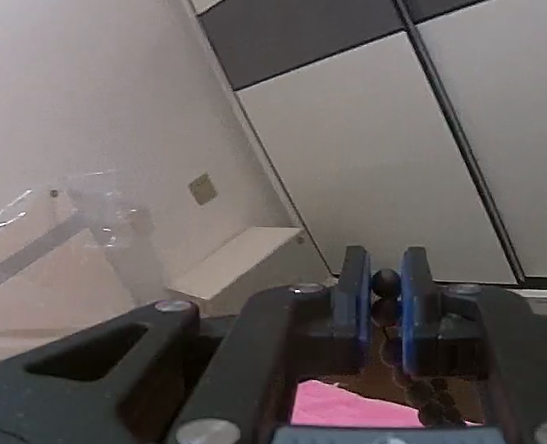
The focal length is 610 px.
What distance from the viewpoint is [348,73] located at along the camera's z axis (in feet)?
5.403

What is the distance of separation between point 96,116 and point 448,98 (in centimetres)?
110.2

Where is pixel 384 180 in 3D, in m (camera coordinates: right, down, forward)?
(0.326, -0.122, 1.790)

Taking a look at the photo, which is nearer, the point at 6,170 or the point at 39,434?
the point at 39,434

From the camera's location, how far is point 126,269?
1.892m

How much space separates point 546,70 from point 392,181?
646 mm

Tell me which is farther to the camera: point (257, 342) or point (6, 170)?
point (6, 170)

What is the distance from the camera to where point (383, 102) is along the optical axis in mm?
1612

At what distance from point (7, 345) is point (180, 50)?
113.7 cm

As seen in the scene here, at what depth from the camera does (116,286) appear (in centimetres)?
184.1

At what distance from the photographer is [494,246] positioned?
1615 millimetres

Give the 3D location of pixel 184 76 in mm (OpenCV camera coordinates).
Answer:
(-315, -492, 2070)

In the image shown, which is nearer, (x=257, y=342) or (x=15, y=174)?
(x=257, y=342)

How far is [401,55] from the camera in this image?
147.6 centimetres

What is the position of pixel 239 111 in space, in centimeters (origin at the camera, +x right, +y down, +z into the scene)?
(-12.6, -39.1, 215.7)

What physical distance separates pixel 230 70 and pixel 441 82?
87.1cm

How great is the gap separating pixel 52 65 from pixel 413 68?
1.120 meters

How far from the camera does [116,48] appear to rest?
1.931 meters

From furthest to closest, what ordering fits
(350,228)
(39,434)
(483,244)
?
1. (350,228)
2. (483,244)
3. (39,434)

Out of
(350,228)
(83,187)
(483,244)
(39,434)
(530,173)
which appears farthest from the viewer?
(350,228)

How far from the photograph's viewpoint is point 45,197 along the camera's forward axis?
1.774 metres

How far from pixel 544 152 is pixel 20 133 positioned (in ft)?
4.860

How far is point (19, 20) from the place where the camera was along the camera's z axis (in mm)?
1747
